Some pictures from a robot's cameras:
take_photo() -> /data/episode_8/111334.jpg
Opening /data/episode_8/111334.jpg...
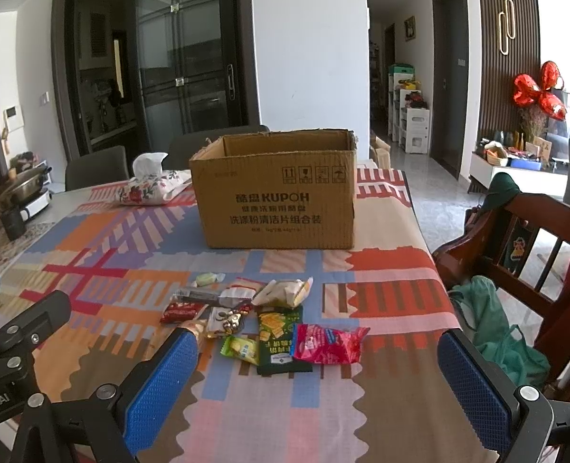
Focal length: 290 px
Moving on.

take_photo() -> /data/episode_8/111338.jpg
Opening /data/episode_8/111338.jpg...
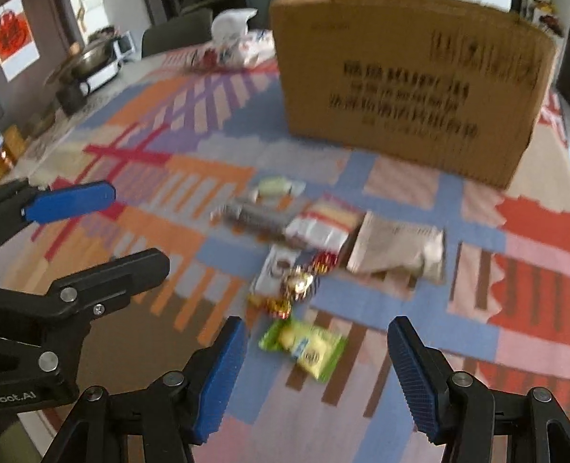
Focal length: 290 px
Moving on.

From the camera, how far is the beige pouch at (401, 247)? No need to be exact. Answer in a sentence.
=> I'd say 17 centimetres.
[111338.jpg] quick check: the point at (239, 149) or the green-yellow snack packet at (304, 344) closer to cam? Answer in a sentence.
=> The green-yellow snack packet at (304, 344) sits closer.
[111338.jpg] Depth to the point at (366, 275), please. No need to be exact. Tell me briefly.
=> 19 centimetres.
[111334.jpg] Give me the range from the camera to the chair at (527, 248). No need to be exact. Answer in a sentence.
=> I'd say 43 centimetres.
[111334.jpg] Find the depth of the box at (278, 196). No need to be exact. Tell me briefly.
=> Roughly 40 centimetres from the viewpoint.
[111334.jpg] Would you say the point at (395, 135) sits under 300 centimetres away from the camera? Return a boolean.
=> False
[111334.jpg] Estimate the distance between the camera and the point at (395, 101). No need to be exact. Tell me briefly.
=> Around 369 centimetres.
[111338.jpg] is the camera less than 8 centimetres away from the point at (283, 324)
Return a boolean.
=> False
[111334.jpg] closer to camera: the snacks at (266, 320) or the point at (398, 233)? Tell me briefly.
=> The snacks at (266, 320), by the look of it.
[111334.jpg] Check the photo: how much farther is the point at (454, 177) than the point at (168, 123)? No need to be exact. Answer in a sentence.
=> I'd say 94 centimetres.
